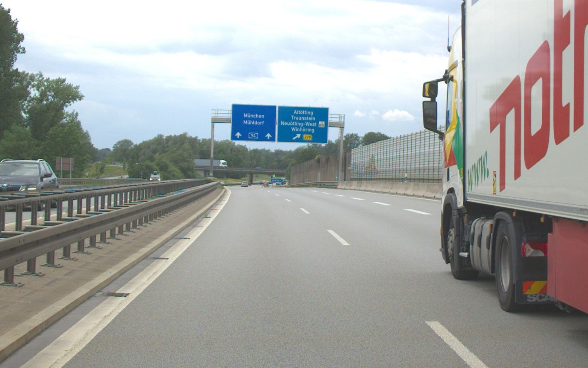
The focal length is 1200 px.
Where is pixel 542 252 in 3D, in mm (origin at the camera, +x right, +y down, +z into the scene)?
(2330, 636, 11277)

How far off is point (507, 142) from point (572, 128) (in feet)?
9.29

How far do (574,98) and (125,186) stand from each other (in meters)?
27.3

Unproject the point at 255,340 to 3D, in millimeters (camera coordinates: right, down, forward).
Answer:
(-352, 1425, 11052)

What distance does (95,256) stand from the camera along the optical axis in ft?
62.2

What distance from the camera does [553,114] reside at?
10519 mm

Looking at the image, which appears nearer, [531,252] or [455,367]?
[455,367]

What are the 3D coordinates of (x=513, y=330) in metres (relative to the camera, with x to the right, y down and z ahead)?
(2.12, 1.41, 11.66)

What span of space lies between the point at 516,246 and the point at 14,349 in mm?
5492

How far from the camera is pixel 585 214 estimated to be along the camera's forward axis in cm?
949

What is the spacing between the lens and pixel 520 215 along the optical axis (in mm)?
11912

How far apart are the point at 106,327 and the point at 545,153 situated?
15.0 feet

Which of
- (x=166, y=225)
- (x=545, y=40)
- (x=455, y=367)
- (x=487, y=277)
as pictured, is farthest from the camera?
(x=166, y=225)

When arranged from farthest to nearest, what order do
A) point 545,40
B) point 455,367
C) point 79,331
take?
point 79,331
point 545,40
point 455,367

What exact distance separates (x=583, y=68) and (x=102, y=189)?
22328 mm

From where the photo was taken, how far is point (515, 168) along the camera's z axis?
482 inches

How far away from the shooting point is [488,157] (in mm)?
13965

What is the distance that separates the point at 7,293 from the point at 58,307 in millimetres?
966

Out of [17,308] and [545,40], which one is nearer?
[545,40]

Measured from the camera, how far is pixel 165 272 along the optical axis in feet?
59.5

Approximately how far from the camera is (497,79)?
13.3 m

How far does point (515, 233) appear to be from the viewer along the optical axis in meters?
13.1

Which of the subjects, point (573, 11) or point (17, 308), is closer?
point (573, 11)
